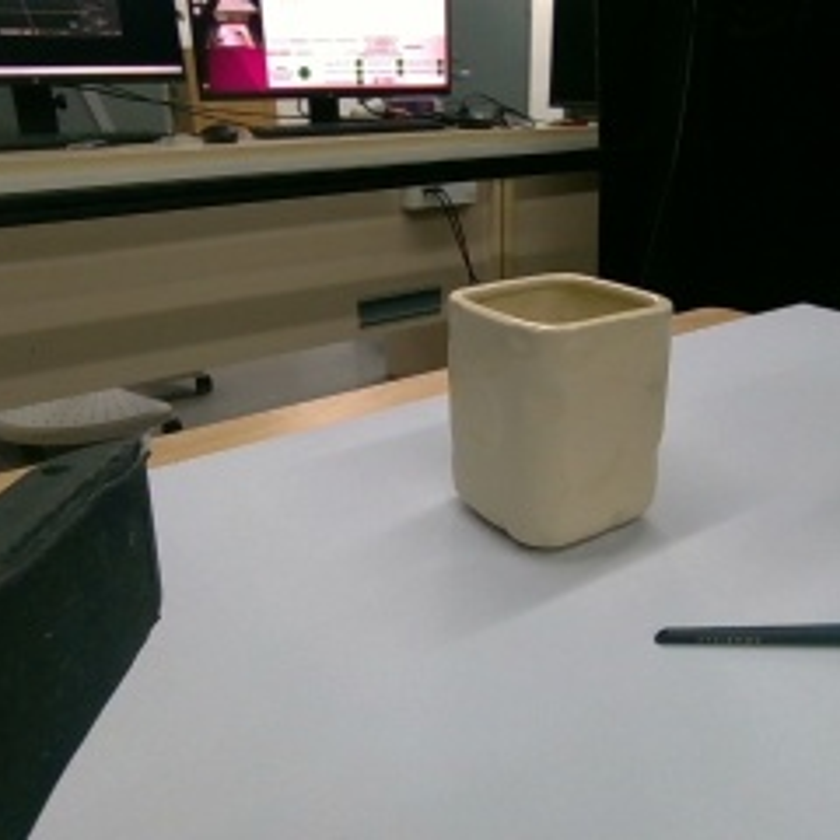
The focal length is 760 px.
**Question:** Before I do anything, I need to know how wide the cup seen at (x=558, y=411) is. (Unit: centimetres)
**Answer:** 9.6

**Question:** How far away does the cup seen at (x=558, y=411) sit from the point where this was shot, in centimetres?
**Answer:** 31.2

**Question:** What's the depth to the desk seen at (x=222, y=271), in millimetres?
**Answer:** 1459

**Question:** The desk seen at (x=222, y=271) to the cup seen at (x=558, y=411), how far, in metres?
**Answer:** 1.267

